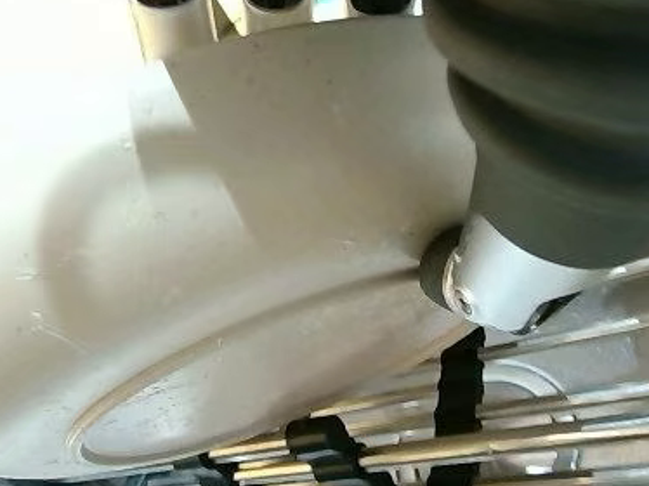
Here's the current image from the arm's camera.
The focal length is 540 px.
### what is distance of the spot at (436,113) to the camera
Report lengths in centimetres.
about 9.7 cm

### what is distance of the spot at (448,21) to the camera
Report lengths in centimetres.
about 6.1 cm

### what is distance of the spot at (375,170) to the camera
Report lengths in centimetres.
about 9.7 cm

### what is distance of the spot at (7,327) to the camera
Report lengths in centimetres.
about 9.9 cm

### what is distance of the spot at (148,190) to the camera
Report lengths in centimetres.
about 9.0 cm

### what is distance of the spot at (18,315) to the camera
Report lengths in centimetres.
about 9.7 cm

